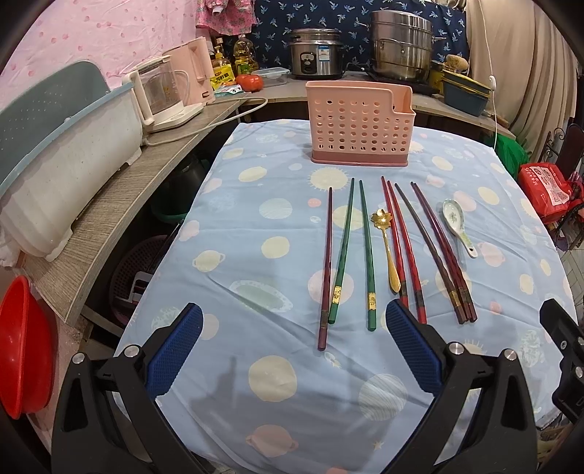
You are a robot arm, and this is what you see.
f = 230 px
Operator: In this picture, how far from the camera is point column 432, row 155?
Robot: about 38.8 centimetres
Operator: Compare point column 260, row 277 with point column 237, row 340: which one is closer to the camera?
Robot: point column 237, row 340
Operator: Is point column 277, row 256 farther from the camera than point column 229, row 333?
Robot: yes
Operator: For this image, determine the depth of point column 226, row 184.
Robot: about 38.3 centimetres
